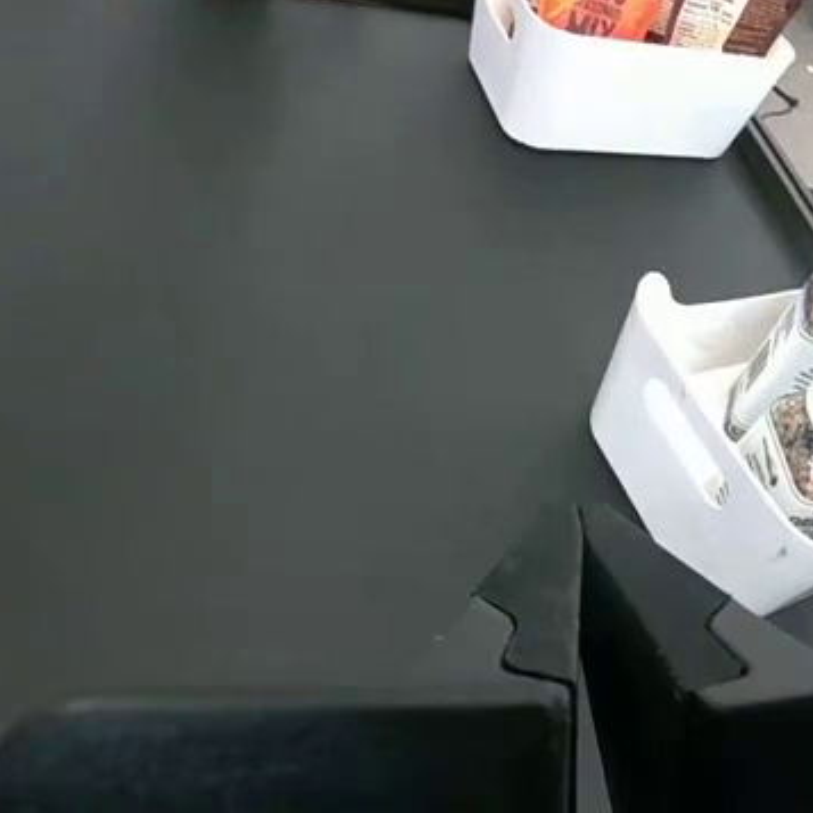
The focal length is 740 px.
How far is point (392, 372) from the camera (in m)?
0.345
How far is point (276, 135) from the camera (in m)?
0.423
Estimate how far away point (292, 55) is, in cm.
47.6
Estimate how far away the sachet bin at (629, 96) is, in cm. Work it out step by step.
True size ≈ 20.2 cm
Edges: (469, 61), (754, 109)
Size in pixels = sqrt((754 - 469)^2 + (109 - 61)^2) = 289 px
Distance = focal length * true size / size in pixels = 740 * 20.2 / 289 = 51.7 cm
